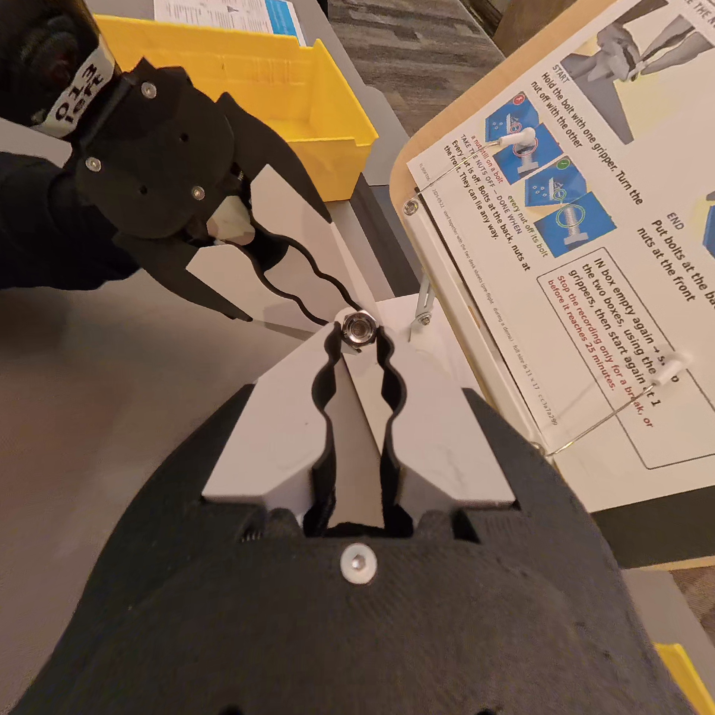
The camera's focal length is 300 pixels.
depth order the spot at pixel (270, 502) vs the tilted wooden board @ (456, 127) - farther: the tilted wooden board @ (456, 127)
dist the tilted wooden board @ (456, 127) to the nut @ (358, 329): 212 mm
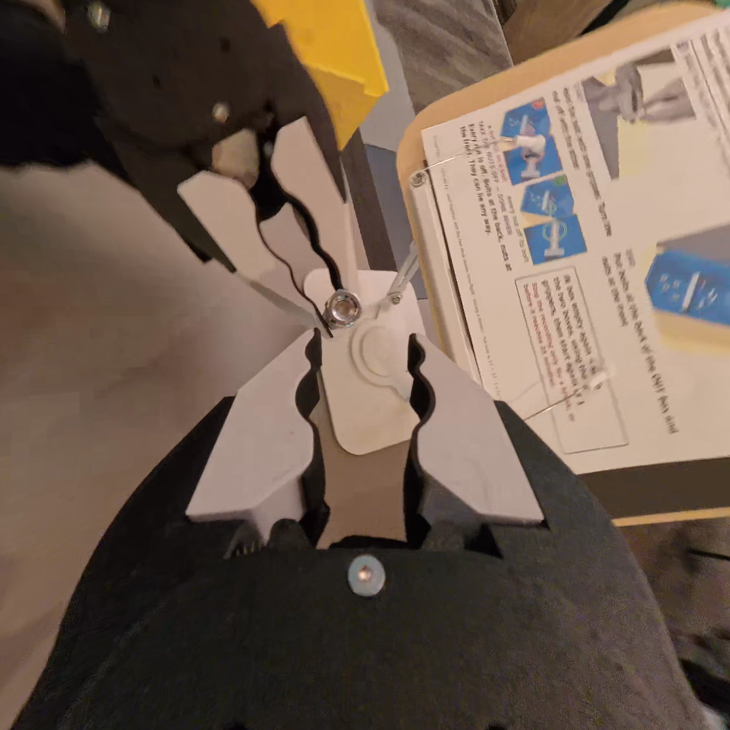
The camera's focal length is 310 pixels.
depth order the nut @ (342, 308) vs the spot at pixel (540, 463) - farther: the nut @ (342, 308)
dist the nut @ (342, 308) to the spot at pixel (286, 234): 270 mm
